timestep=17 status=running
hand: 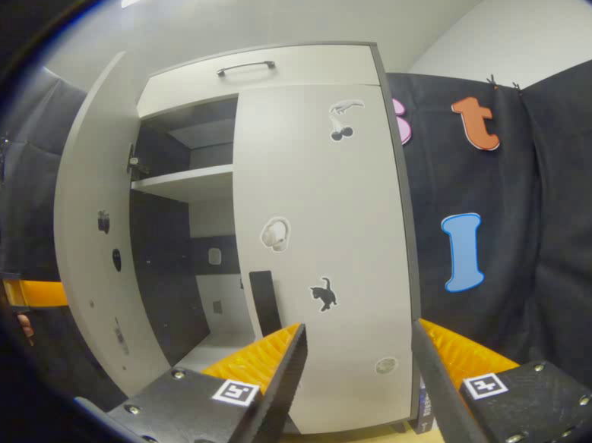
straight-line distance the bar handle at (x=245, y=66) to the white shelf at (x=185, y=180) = 28 cm.
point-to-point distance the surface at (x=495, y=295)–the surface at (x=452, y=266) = 26 cm.
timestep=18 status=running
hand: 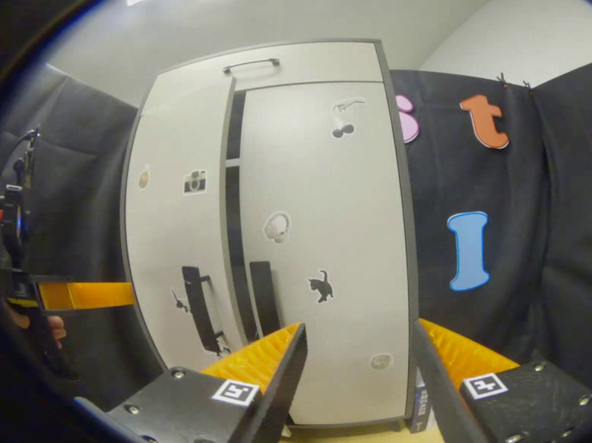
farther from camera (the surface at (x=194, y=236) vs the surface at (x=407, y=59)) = The surface at (x=407, y=59).
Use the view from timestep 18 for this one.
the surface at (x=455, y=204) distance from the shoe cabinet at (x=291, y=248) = 63 cm.
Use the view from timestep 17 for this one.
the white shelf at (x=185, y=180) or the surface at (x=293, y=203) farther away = The white shelf at (x=185, y=180).
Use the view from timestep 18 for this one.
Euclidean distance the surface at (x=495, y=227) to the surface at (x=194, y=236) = 89 cm.
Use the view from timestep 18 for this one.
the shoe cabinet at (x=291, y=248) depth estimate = 37 cm.
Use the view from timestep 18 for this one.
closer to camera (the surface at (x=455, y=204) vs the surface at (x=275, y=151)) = The surface at (x=275, y=151).
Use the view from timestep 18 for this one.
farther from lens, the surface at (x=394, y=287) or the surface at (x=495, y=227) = The surface at (x=495, y=227).
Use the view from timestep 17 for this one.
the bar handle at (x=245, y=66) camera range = 39 cm.
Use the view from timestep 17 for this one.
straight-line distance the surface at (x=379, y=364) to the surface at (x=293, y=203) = 34 cm.
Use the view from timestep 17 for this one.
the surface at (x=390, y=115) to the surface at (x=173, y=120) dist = 44 cm.
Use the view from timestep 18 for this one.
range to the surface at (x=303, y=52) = 40 cm.
